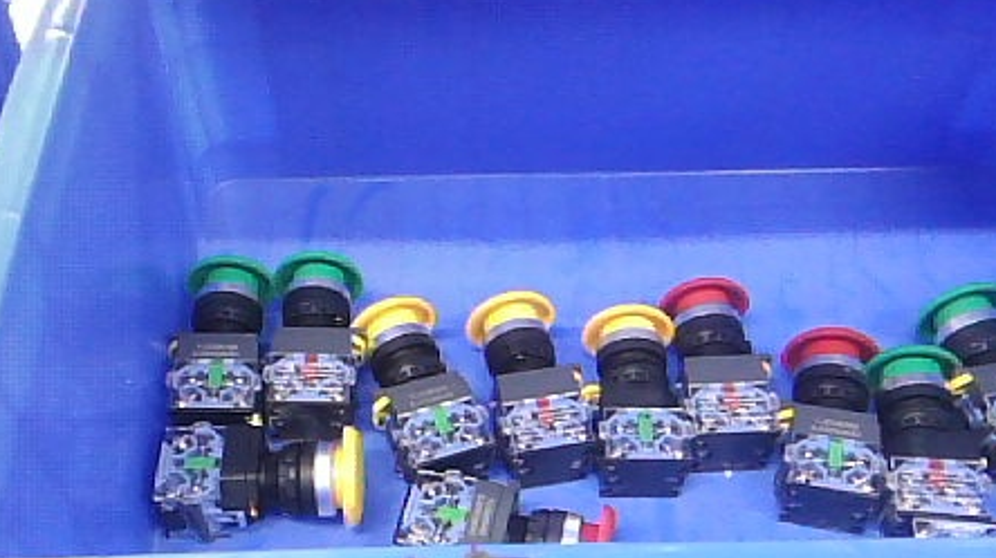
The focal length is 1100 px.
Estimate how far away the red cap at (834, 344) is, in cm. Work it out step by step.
Actual size ≈ 3.4 cm
Opposite edges: (785, 351), (873, 340)
Size in pixels = √((873 - 785)² + (351 - 340)²) = 89 px
Depth = focal length · actual size / size in pixels = 1100 · 3.4 / 89 = 42.0 cm
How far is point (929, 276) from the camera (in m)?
0.510
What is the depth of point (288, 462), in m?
0.409
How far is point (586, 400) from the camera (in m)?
0.433
